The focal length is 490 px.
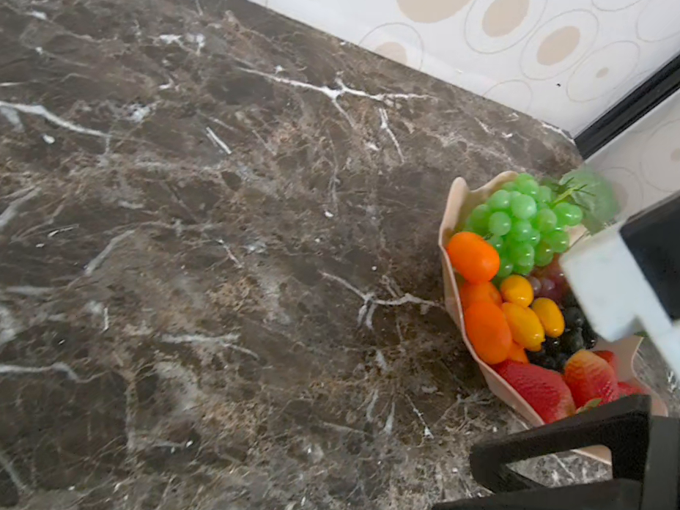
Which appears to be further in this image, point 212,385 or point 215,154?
point 215,154

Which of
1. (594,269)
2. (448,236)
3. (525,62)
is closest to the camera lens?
(594,269)

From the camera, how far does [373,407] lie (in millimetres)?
343

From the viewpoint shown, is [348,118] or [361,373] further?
[348,118]

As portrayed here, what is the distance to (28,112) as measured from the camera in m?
0.310

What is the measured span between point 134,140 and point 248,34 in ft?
0.624

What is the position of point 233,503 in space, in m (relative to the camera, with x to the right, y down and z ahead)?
(-0.058, 0.126, 0.263)

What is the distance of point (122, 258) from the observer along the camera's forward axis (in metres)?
0.297

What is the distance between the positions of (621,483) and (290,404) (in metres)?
0.198

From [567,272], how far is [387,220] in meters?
0.294

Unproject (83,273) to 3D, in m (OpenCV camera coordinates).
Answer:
(-0.148, 0.010, 0.280)

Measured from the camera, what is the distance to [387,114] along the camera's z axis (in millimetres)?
544

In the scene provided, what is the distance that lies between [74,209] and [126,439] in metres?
0.134

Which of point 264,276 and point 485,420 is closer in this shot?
point 264,276

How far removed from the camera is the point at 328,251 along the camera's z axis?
39.4cm

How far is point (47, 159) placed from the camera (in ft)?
0.989

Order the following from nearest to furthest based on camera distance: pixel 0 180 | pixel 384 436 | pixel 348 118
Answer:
pixel 0 180, pixel 384 436, pixel 348 118

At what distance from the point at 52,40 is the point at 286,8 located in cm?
25.9

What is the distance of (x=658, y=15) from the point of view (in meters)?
0.679

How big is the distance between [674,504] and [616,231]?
76mm

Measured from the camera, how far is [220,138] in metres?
0.391

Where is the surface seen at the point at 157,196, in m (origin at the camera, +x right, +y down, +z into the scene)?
(-0.124, -0.037, 0.331)

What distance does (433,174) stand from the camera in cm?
53.5
